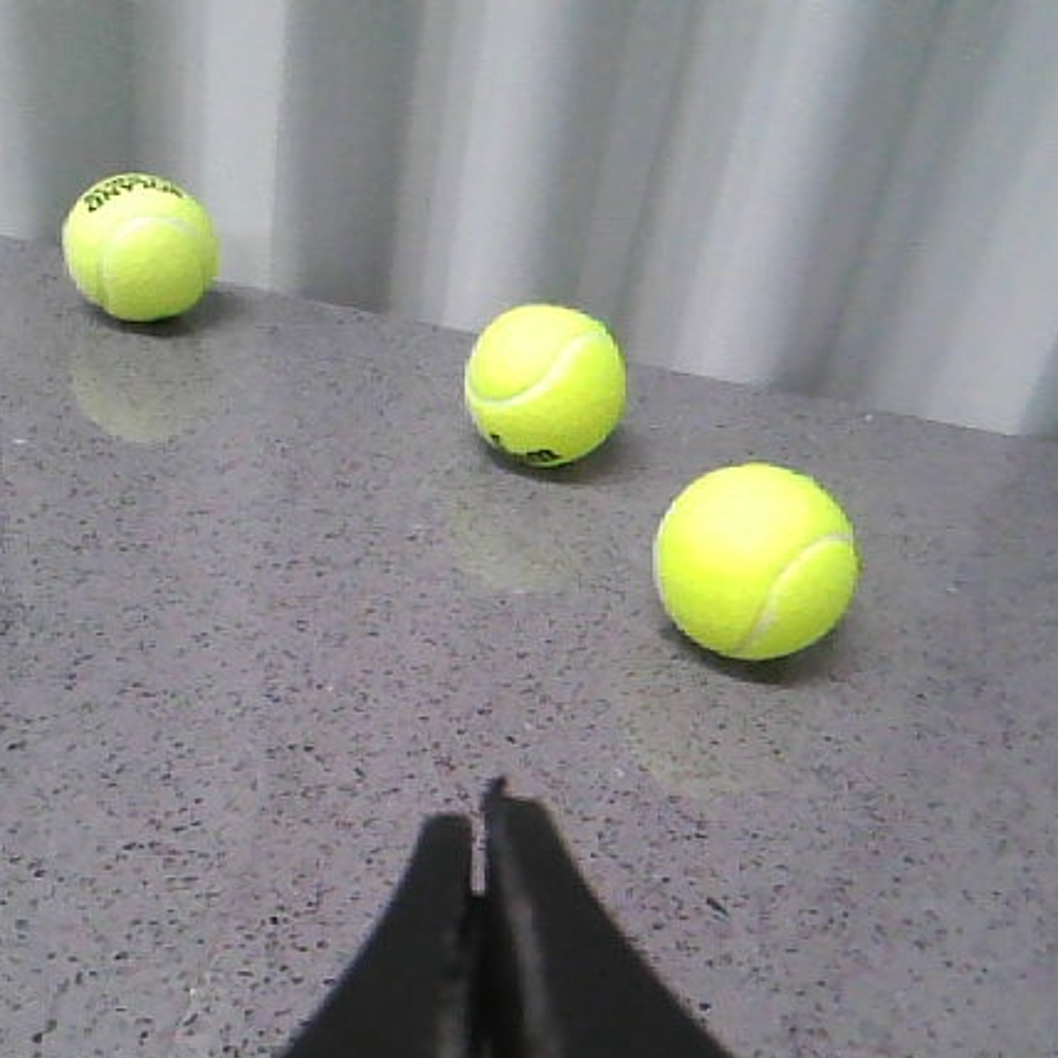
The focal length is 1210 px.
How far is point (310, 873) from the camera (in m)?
0.318
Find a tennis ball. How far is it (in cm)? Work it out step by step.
Pixel: (755, 550)
Opposite edges: (655, 578), (853, 545)
Span in pixels = √((853 - 655)² + (578 - 545)²) = 201 px
Real span ≈ 6.5 cm
Distance from the camera = focal length · real span / span in pixels = 1210 · 6.5 / 201 = 39.1 cm
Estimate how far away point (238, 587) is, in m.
0.420
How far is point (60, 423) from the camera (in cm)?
49.5
